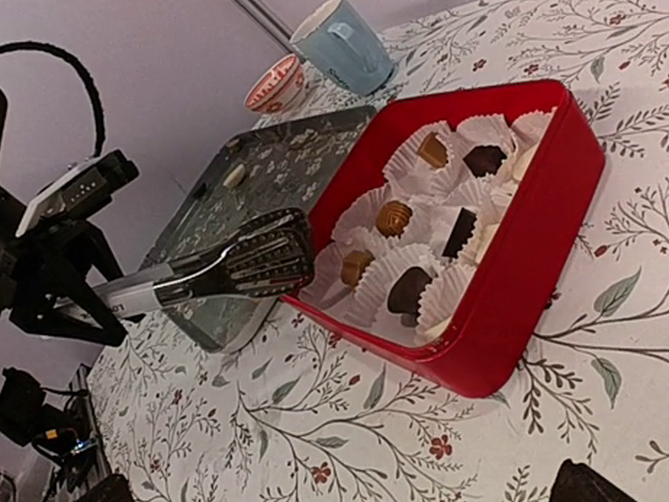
the blue mug at (346, 44) depth estimate:
20 inches.
nearer of the spot at (459, 115) and the small bowl at (273, 83):
The spot at (459, 115).
depth to the spot at (663, 454):
6 inches.
the spot at (402, 489) depth (from camera):
10 inches.
range to the spot at (41, 87):
27 inches.
